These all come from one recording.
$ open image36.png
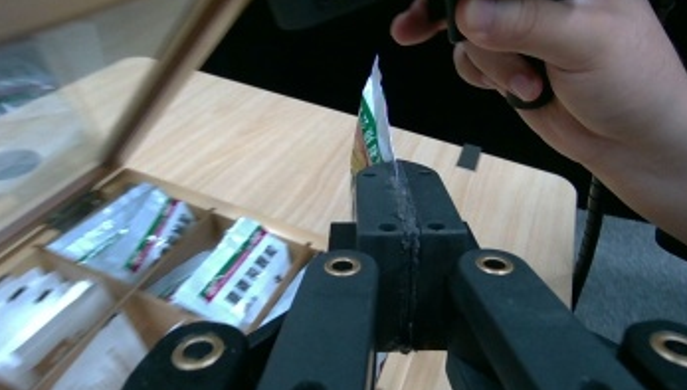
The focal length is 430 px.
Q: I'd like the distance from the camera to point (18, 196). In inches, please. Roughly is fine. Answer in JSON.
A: {"result_in": 9}
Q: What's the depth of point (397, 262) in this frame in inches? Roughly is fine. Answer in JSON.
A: {"result_in": 3}
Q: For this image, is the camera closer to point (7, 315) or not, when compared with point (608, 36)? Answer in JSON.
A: {"result": false}
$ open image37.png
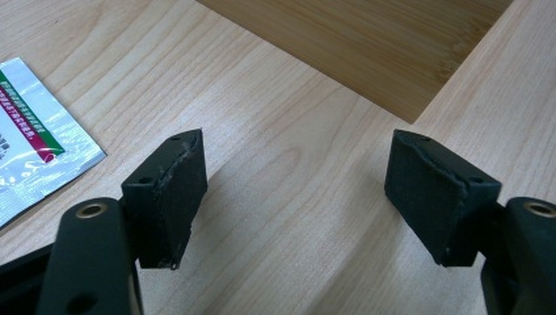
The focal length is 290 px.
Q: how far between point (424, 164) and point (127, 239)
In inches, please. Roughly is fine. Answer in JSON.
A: {"result_in": 3}
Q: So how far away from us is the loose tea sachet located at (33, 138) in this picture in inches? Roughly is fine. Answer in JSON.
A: {"result_in": 4}
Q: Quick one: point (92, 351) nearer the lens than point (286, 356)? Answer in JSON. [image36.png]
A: {"result": false}
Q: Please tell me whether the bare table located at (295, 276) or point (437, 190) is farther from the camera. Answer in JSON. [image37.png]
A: {"result": "bare table located at (295, 276)"}
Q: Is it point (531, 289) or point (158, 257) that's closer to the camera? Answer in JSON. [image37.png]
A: {"result": "point (531, 289)"}
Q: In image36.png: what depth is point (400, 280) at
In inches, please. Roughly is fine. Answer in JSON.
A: {"result_in": 3}
